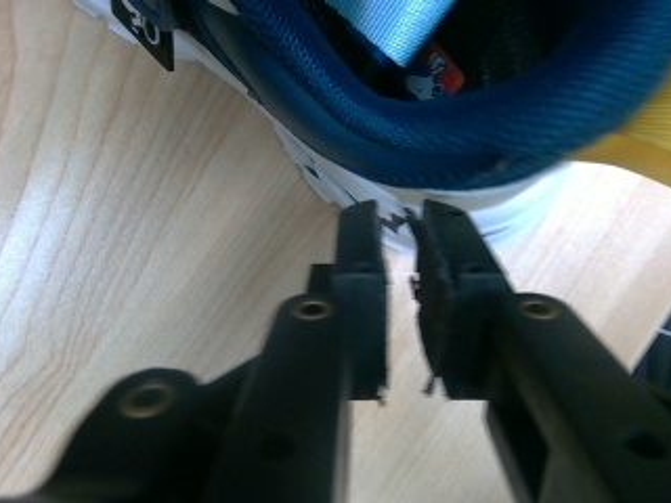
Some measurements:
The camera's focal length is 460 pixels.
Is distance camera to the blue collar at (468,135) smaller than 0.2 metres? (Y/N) Y
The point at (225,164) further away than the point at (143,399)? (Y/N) Y
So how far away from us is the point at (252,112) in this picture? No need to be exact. approx. 0.15 metres
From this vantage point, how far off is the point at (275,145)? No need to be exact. approx. 0.15 metres
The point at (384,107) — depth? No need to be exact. approx. 0.10 metres
